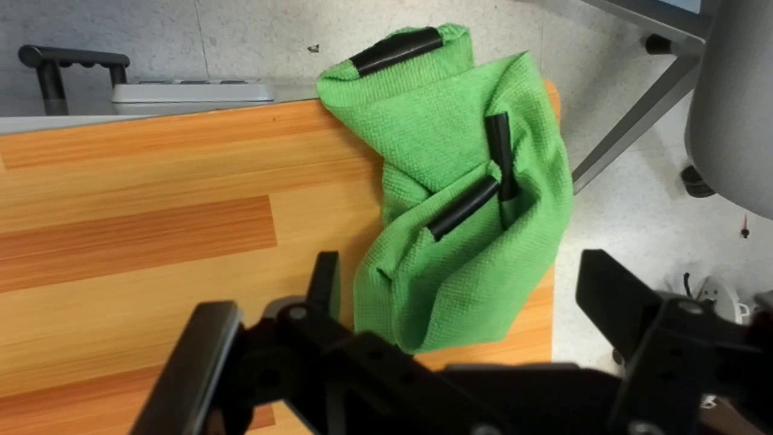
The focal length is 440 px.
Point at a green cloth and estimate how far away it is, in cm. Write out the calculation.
Pixel: (441, 290)
Opposite edges: (431, 51), (476, 342)
Size in the image = √((476 − 431)² + (342 − 51)²) = 294 px
Actual size ≈ 16.3 cm
Distance = focal length × actual size ÷ size in the image = 440 × 16.3 ÷ 294 = 24.4 cm
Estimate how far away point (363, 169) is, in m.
0.258
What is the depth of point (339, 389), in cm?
9.3
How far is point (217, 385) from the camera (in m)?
0.088
